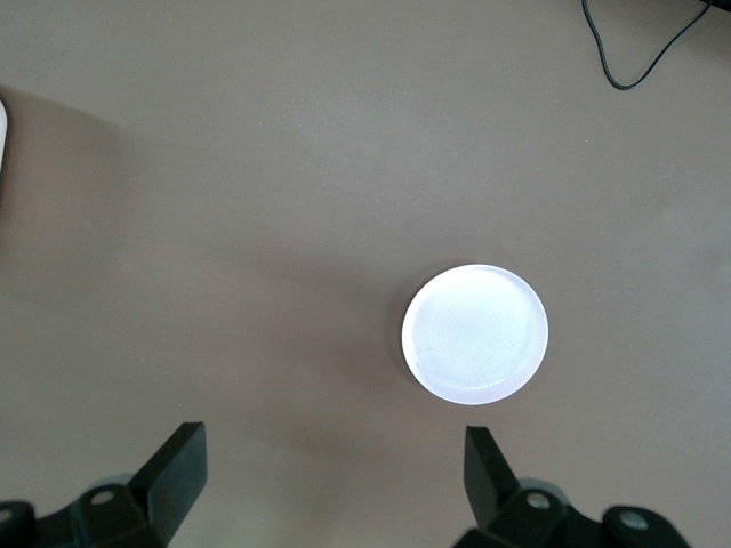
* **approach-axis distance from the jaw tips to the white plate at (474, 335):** 15.7 inches
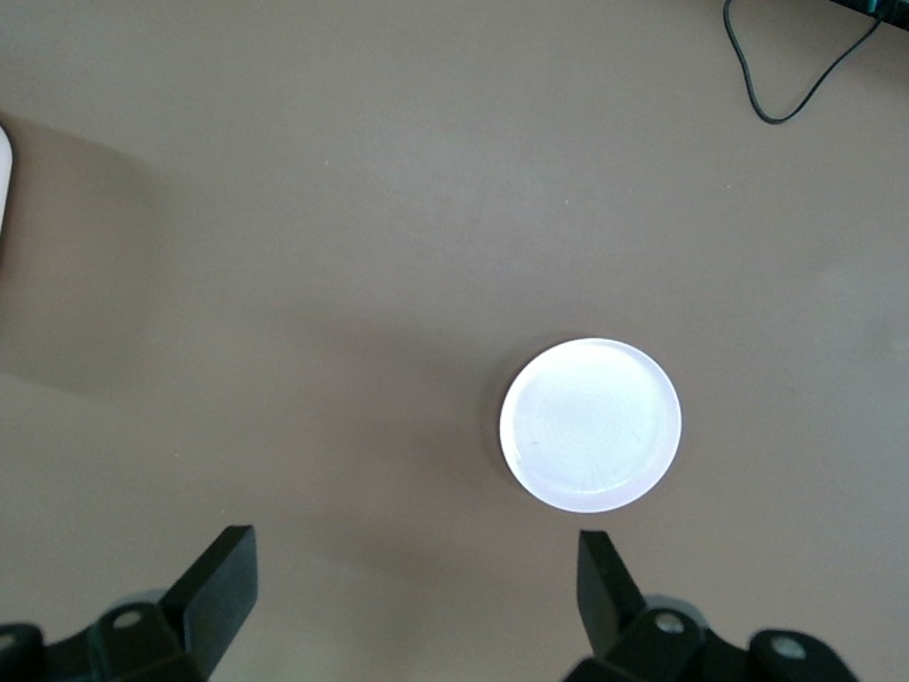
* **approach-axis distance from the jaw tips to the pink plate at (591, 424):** 15.7 inches
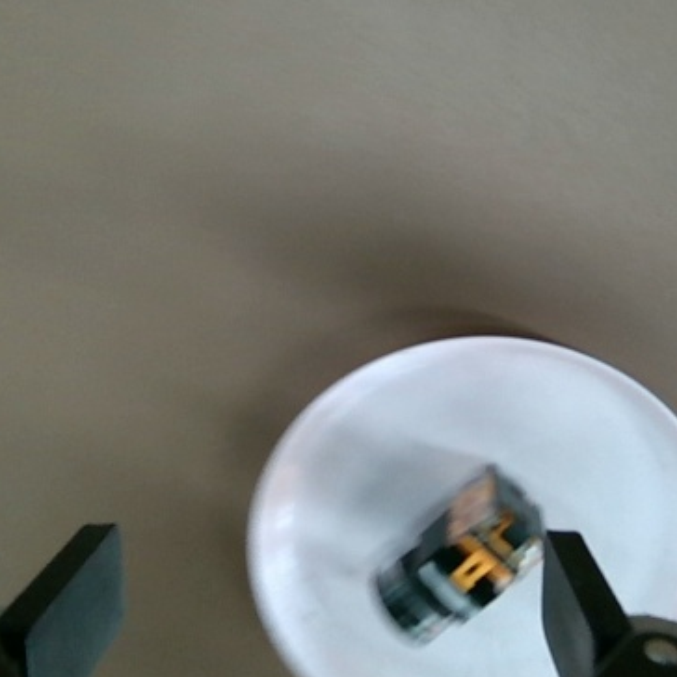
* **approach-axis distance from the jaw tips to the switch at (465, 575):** 3.7 inches
